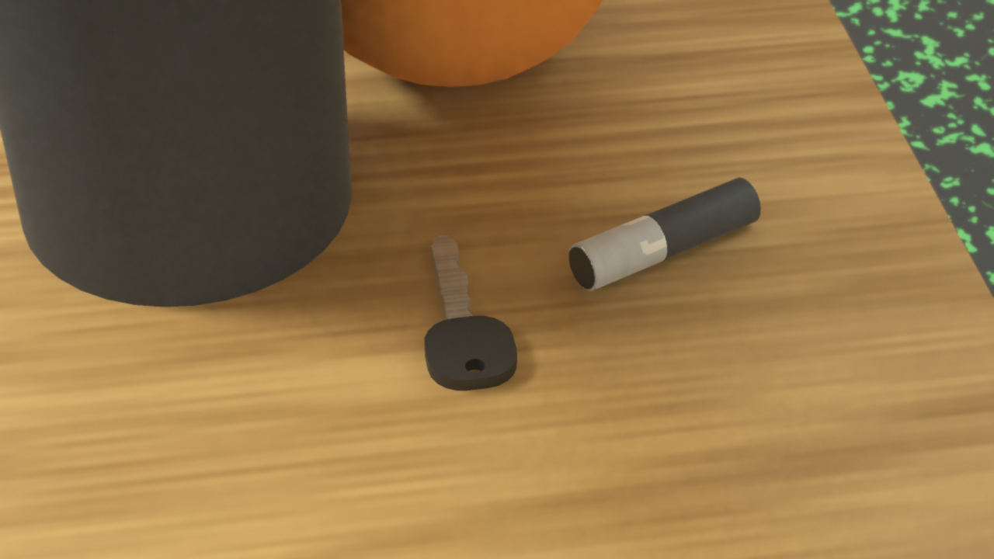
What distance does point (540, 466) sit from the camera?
329mm

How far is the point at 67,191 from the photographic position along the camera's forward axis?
1.133 feet

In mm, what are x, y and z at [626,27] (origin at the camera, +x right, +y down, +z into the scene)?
(33, -64, 441)

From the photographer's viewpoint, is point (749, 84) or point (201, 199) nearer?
point (201, 199)

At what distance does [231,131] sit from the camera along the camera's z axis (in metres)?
0.336

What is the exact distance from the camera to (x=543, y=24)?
387 mm

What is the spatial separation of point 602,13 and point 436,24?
78 millimetres

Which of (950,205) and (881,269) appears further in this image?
(950,205)

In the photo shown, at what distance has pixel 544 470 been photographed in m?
0.328

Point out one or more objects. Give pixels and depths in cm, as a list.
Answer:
- key [465,333]: 35.1 cm

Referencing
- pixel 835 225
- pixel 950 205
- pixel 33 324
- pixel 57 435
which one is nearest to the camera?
pixel 57 435

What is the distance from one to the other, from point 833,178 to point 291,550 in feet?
0.518

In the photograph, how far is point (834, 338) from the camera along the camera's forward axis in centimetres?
35.6

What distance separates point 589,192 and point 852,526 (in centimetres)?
10.7

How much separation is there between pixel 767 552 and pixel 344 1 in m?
0.155

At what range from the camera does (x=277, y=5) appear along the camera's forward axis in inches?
12.82

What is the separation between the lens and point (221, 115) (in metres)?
0.332

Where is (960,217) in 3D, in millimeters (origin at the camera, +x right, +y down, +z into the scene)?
(175, -23, 652)
